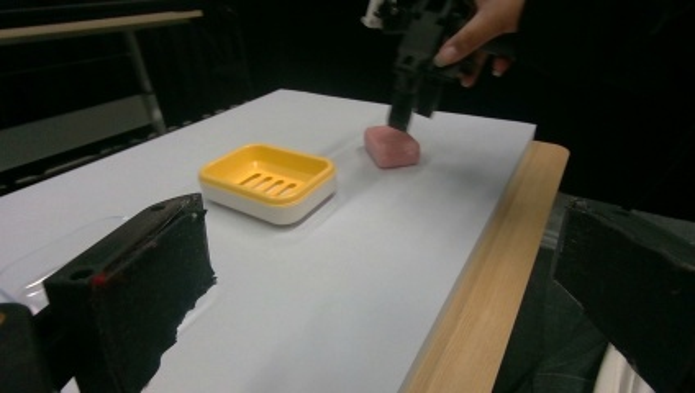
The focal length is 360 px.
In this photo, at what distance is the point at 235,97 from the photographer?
2118 millimetres

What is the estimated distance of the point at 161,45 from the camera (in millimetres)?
1990

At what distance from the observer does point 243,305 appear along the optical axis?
0.262 metres

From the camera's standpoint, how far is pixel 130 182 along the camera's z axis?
0.435 m

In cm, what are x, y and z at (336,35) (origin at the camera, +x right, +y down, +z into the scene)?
(-3.8, -56.7, 124.2)

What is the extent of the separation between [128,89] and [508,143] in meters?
1.897

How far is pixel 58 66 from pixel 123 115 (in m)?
0.310

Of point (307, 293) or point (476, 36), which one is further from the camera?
point (476, 36)

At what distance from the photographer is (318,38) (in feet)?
4.241

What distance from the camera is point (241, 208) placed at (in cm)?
35.0

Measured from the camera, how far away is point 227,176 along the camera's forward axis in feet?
1.309

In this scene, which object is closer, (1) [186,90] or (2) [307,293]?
(2) [307,293]

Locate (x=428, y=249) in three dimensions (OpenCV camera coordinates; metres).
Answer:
(0.070, 0.046, 0.307)

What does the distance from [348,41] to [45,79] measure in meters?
1.375

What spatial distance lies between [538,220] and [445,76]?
0.177 meters

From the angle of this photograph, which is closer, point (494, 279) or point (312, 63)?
point (494, 279)

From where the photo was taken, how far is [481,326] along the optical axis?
260 millimetres
